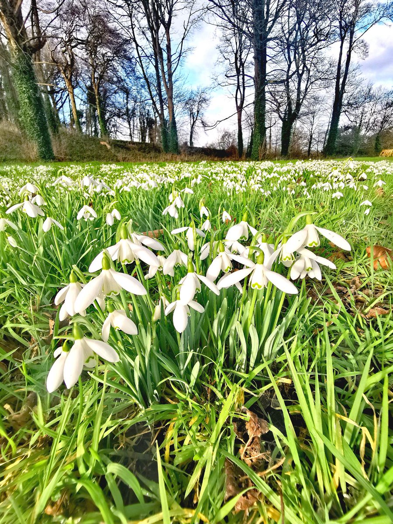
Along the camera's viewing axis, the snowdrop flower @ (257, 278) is 181 mm out.
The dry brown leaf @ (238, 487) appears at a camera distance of 179 mm.
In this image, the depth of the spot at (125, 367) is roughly 219 mm.
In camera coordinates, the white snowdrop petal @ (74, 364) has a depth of 155 mm.
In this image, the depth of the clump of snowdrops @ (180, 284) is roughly 191 mm.
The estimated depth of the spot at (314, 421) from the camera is 175 mm.
